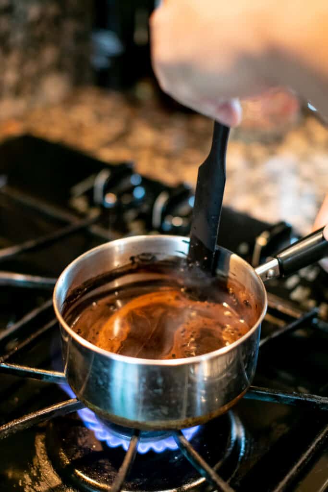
> 60 in — is the pan interior closer than that to the camera?
yes
> 80 in — is the spot at column 31, row 301 closer than that to the camera?
yes
> 28 in — is the saucepan rim closer than that to the camera?
yes
> 52 in — is the spatula seen at column 209, row 204 closer than that to the camera?
yes
> 50 in — is the spot at column 164, row 69 closer than that to the camera?
yes
